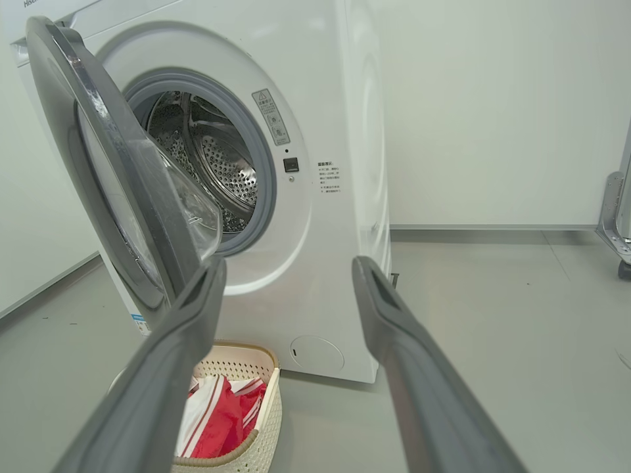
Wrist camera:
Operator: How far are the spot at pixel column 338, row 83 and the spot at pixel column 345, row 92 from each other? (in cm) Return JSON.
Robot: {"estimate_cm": 1.3}
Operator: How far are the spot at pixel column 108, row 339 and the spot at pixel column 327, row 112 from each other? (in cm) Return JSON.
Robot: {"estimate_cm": 91.1}
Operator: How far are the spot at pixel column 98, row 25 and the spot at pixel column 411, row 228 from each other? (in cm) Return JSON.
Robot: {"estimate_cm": 98.5}
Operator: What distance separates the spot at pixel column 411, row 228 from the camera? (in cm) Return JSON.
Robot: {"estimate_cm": 112.3}
